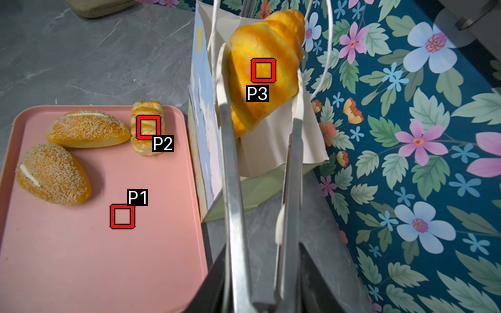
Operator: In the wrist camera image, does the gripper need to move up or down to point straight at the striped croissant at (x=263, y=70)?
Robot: Camera frame says up.
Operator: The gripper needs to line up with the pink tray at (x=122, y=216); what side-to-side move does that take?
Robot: Looks like 24.3 cm to the left.
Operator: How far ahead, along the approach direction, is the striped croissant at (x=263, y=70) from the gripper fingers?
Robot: 6.0 cm in the pointing direction.
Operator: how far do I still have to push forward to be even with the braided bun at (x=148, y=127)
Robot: 26.9 cm forward.
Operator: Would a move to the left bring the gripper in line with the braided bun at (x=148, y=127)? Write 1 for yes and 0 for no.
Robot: 1
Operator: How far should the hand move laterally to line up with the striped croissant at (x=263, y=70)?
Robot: Maybe 0.2 cm to the right.
